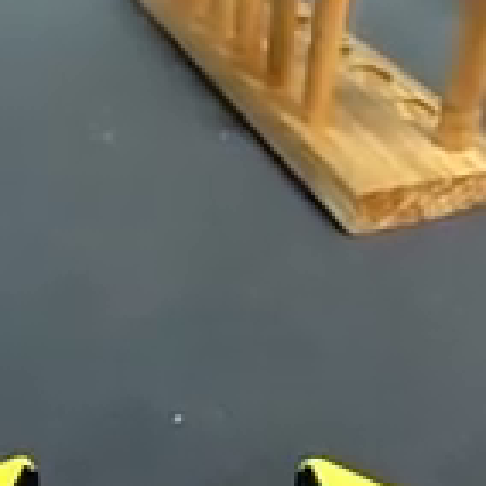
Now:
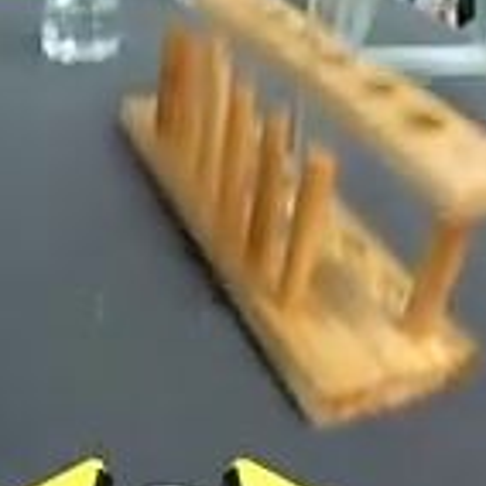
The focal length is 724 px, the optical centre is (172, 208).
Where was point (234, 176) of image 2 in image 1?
[249, 5]
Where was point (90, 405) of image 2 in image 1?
[98, 219]
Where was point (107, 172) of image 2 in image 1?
[116, 35]
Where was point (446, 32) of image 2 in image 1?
out of view
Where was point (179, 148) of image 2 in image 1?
out of view
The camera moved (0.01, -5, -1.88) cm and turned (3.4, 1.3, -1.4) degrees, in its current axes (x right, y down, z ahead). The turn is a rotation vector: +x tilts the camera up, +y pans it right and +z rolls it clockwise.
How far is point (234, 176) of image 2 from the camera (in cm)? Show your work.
Match in image 1: (249, 5)
Lens distortion: too large to triangulate
Estimated depth ≈ 29.6 cm
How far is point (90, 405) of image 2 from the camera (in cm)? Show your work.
Match in image 1: (98, 219)
Lens distortion: too large to triangulate
Estimated depth ≈ 23.4 cm
